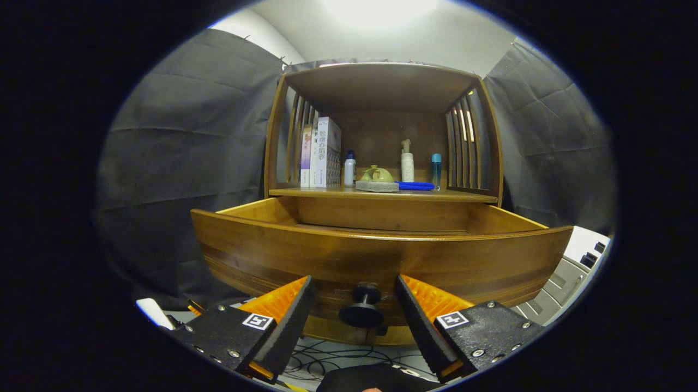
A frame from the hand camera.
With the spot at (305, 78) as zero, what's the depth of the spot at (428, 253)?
Depth difference is -24.6 centimeters.

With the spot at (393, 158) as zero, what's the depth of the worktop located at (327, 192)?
Depth difference is -29.5 centimeters.

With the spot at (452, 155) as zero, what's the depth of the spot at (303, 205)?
Depth difference is -8.7 centimeters.

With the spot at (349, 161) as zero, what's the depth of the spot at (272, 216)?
Depth difference is -18.6 centimeters.

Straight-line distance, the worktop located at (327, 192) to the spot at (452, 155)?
That's roughly 51.4 centimeters.

